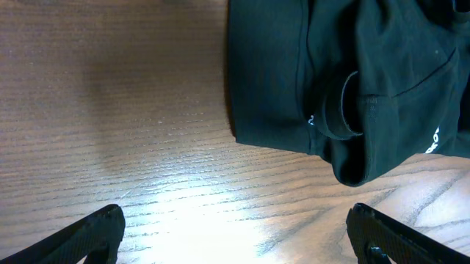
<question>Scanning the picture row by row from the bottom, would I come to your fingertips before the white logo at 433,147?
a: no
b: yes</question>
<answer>b</answer>
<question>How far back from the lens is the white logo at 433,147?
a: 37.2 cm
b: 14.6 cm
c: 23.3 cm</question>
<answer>c</answer>
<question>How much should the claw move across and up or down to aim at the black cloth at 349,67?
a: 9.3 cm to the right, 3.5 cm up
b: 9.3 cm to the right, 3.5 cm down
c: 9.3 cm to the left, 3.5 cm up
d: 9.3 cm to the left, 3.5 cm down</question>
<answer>a</answer>
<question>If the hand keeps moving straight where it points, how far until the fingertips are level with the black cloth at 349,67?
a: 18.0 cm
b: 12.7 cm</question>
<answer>b</answer>
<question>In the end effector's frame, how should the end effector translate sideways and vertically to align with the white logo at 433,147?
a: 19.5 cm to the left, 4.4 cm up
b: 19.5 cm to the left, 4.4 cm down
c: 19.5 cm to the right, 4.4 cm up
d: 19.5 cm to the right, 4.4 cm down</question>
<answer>d</answer>
